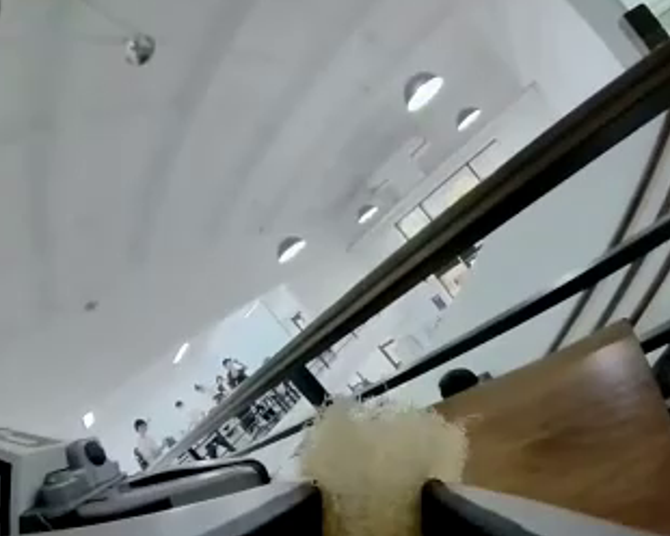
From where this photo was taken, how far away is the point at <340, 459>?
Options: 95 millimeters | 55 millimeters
95 millimeters
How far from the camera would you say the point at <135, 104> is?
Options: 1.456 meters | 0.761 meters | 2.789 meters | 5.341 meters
2.789 meters
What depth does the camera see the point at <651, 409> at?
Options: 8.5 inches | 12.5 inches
8.5 inches
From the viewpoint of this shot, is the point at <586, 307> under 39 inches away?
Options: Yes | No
No
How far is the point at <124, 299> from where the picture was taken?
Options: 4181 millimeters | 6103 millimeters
4181 millimeters
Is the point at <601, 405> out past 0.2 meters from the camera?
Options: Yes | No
Yes
